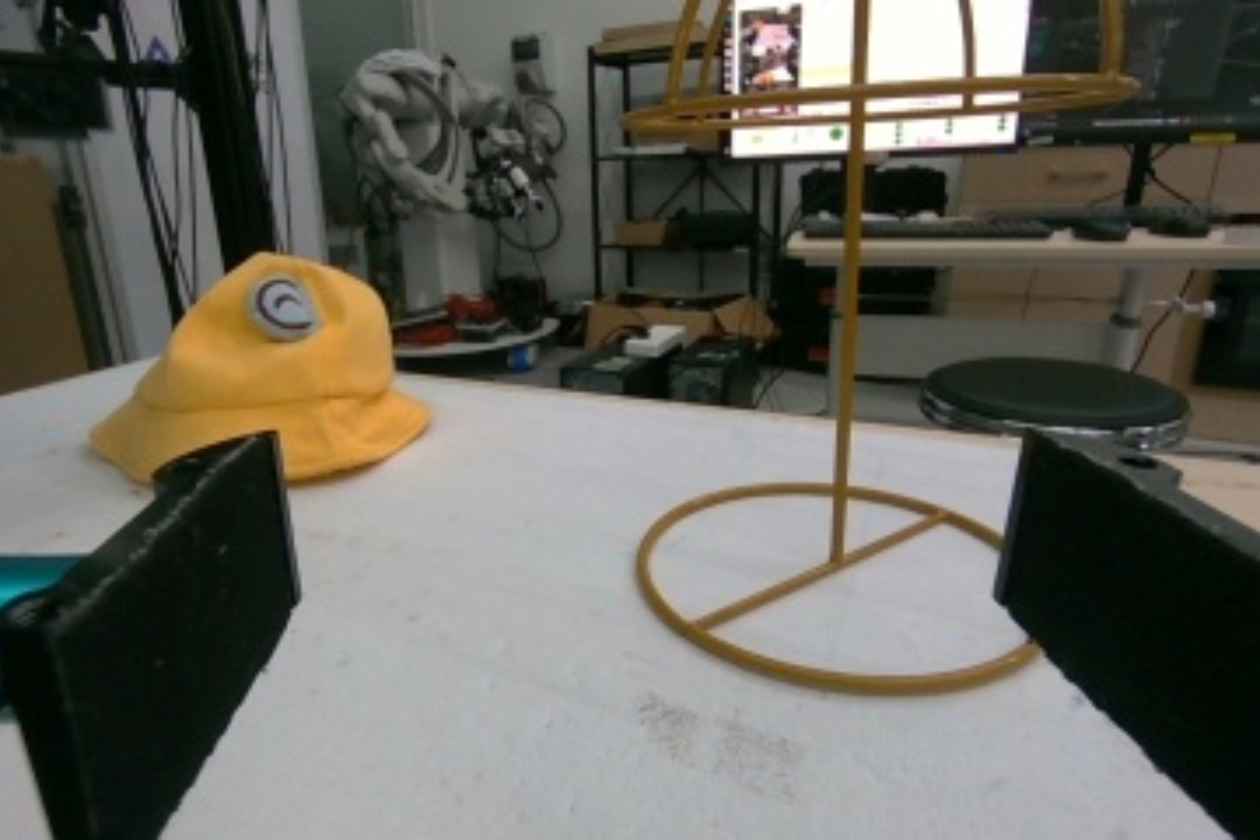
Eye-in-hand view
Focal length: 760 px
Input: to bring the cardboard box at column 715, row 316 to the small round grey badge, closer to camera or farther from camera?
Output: Closer
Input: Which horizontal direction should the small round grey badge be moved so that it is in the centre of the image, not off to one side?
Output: Right
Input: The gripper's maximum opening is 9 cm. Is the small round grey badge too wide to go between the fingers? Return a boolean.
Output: False
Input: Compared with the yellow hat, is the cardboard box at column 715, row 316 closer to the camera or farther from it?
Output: Farther
